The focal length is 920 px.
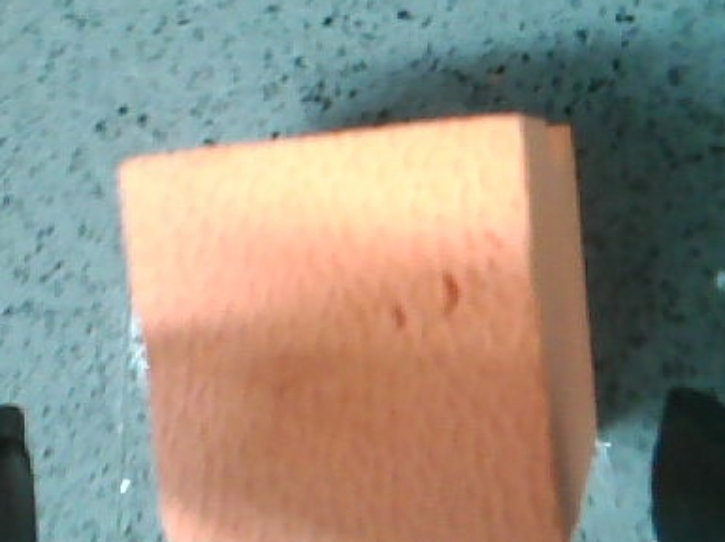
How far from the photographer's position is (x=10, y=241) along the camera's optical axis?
0.705 feet

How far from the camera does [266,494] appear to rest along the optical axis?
0.442 ft

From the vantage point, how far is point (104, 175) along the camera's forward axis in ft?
0.675

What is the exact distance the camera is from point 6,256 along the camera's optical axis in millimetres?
216

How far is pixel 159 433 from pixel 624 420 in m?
0.089

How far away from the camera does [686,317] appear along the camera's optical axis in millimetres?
174

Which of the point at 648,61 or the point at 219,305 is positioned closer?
the point at 219,305

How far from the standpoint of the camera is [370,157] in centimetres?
12.3

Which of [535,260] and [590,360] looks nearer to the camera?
[535,260]

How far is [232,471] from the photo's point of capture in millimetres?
136

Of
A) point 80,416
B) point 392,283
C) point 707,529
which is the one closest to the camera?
point 707,529

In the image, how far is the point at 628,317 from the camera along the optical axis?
177mm

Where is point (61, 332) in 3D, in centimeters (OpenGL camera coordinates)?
(-6.9, -1.4, -21.4)

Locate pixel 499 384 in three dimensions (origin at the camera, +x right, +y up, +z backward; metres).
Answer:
(0.018, -0.015, -0.122)

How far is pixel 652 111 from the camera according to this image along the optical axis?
0.171 meters

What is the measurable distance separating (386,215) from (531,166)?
0.065 ft

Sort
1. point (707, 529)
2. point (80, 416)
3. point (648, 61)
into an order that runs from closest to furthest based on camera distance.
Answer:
point (707, 529) → point (648, 61) → point (80, 416)

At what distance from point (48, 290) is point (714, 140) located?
0.479 feet

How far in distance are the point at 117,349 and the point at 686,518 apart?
0.451ft

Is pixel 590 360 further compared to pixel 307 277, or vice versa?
pixel 590 360

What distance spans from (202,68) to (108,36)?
0.024 metres

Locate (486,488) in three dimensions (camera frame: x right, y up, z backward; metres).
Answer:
(0.016, -0.028, -0.124)

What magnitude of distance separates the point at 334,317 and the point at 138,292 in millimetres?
31
